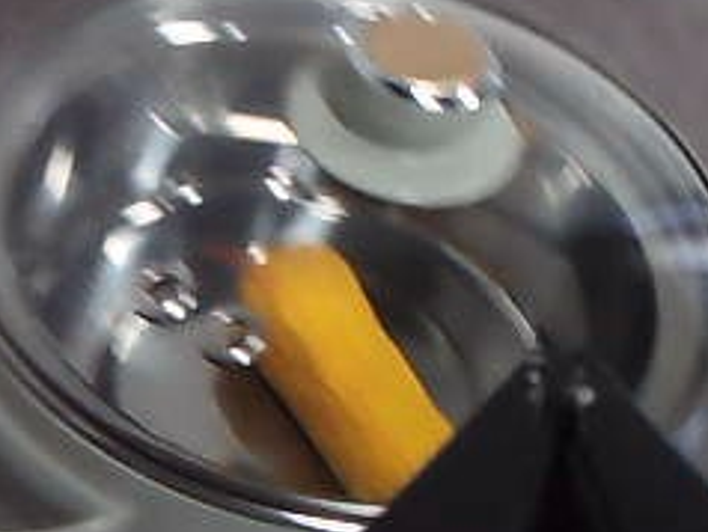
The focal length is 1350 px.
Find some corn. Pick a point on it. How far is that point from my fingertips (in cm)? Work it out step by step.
Where the fingertips would meet: pixel (557, 396), depth ~ 13.3 cm
Corn: pixel (343, 367), depth ~ 43.2 cm
Forward = object depth - fingertip depth = 43.2 - 13.3 = 29.9 cm
Right of the fingertips ~ -6.9 cm
Down from the fingertips ~ 5.1 cm
Distance = sqrt(forward**2 + right**2 + down**2) = sqrt(29.9**2 + (-6.9)**2 + 5.1**2) = 31.1 cm
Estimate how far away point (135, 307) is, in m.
0.473
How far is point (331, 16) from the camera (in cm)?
49.3
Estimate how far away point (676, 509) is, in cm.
9.7
